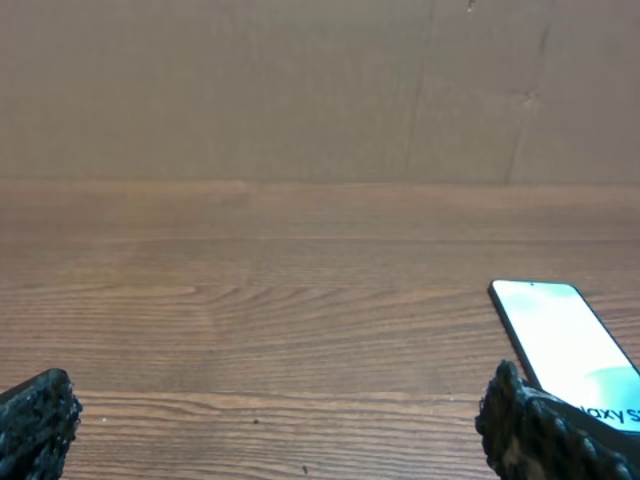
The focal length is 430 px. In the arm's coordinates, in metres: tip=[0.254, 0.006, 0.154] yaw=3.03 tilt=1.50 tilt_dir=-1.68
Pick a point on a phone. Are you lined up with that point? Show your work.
Phone: at (576, 364)
Going straight down, the gripper lands: below the picture
Offset right in the picture ≈ 0.216 m
Offset up in the picture ≈ 0.160 m
Picture right, in the arm's axes = (cos(yaw), sin(yaw)) = (cos(3.03), sin(3.03)) = (-0.994, 0.111)
Picture up, in the arm's axes = (-sin(yaw), cos(yaw)) = (-0.111, -0.994)
Move = offset right × picture right + offset up × picture up = 0.216 × (-0.994, 0.111) + 0.160 × (-0.111, -0.994) = (-0.232, -0.135) m
Target = tip + move = (0.254, 0.006) + (-0.232, -0.135) = (0.022, -0.129) m
Distance to move = √((-0.232)² + (-0.135)²) = 0.268 m
Lined up (within 0.02 m)? 0.268 ≥ 0.02, so no
